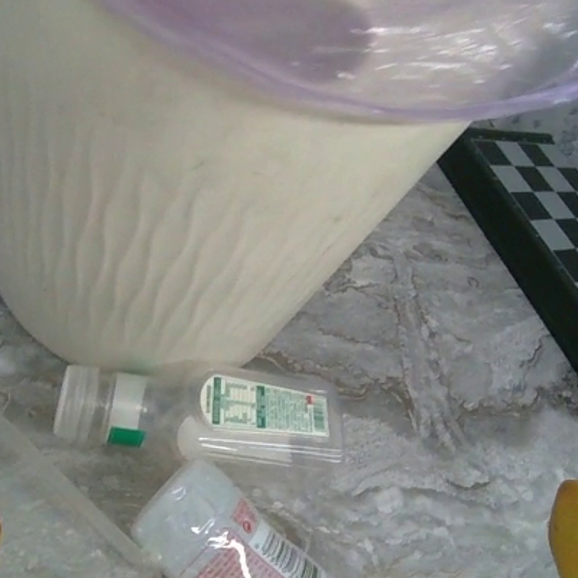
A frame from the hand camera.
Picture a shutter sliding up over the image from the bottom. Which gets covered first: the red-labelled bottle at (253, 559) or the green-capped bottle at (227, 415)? the red-labelled bottle
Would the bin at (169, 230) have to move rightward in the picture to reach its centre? yes
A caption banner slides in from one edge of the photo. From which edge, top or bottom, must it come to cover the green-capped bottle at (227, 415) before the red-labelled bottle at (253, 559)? top
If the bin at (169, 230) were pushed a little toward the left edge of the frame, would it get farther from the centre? yes
